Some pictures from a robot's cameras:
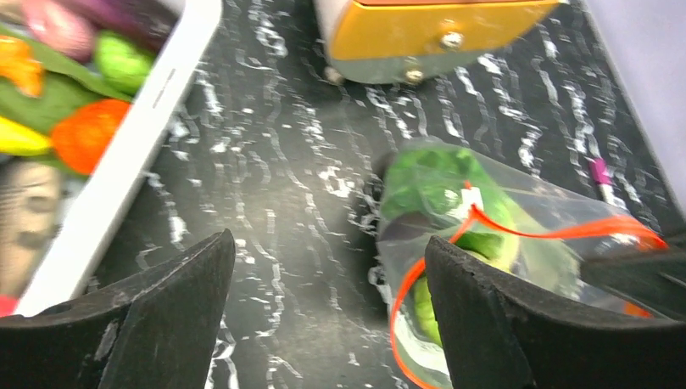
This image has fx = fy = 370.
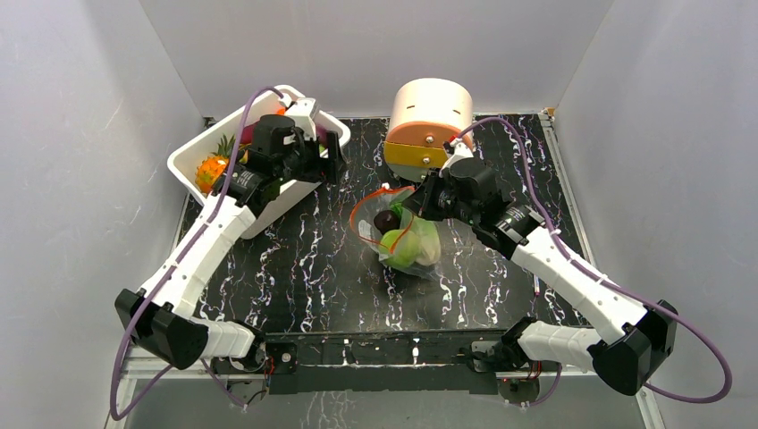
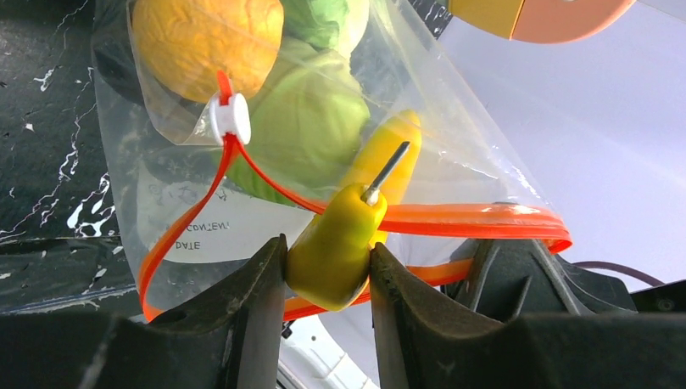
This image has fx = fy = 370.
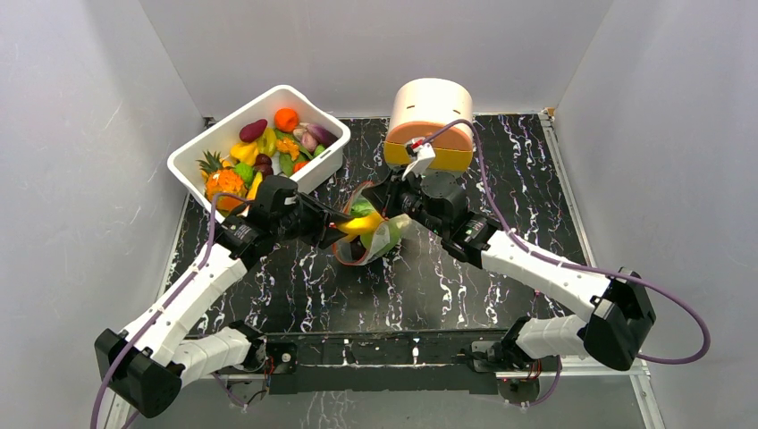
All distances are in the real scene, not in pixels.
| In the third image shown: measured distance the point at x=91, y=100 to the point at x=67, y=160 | 52 millimetres |
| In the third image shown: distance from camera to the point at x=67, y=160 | 269 millimetres |
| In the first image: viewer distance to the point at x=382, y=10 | 300 millimetres |
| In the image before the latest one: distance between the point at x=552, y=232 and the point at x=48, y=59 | 295 millimetres |
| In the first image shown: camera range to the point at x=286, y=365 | 395 millimetres |
